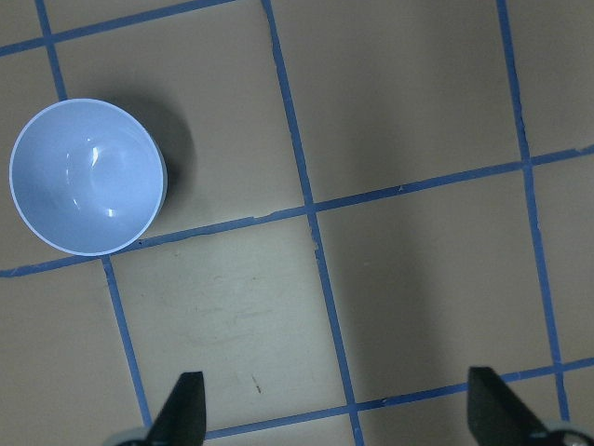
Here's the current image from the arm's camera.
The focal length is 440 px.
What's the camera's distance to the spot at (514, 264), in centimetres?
That's 48.8 centimetres.

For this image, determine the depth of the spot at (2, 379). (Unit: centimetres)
Around 53.0 centimetres.

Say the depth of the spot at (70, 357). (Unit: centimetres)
52.2 centimetres, roughly.

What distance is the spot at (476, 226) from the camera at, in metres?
I'd say 0.480 metres.

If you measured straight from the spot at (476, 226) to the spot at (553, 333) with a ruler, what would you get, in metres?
roughly 0.161 metres

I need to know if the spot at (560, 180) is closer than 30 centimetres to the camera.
no

